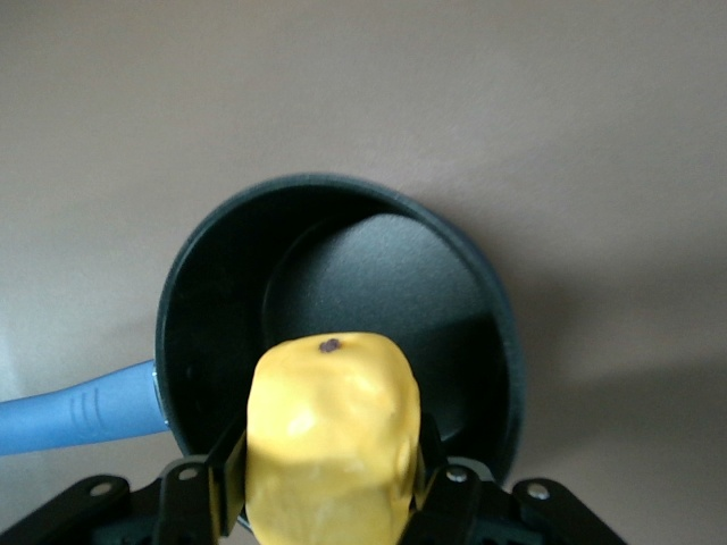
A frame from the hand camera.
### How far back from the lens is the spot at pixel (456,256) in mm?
232

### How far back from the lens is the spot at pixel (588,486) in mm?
231

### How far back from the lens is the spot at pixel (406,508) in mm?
126

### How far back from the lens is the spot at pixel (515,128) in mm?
228

